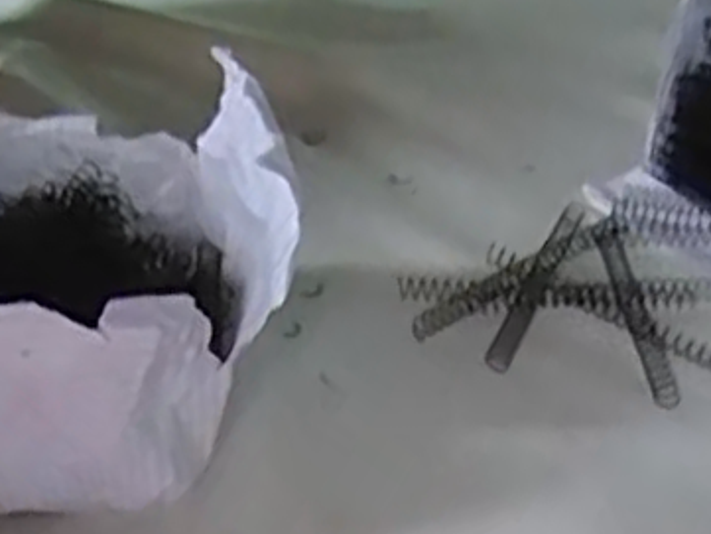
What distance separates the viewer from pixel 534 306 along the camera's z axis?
0.591 metres

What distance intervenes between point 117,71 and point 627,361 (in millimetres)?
486

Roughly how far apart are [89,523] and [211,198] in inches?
6.92

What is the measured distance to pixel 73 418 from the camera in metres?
0.457

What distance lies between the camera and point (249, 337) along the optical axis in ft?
1.688

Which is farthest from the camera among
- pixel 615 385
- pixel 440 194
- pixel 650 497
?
pixel 440 194

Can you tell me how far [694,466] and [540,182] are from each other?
245 millimetres

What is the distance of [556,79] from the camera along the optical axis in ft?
2.709

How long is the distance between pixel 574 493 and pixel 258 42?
1.435ft

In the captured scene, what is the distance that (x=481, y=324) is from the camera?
0.587 metres

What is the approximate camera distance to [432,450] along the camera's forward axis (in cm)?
53.0

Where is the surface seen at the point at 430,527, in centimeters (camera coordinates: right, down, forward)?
(3.1, 10.8, 49.1)

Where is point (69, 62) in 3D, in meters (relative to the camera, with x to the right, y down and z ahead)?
(-0.212, -0.152, 0.908)

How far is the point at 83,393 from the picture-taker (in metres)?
0.451

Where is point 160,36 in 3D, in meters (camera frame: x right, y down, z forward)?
(-0.142, -0.168, 0.892)

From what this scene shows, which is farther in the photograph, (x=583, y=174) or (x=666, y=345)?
(x=583, y=174)

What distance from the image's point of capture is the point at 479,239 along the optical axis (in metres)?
0.661

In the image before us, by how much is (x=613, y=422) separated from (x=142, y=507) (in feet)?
0.709

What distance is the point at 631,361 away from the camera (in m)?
0.577

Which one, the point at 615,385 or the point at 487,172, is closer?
the point at 615,385

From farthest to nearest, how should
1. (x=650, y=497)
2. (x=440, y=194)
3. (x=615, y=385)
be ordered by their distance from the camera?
(x=440, y=194) → (x=615, y=385) → (x=650, y=497)

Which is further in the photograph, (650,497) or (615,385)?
(615,385)

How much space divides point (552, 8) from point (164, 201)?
44.1cm
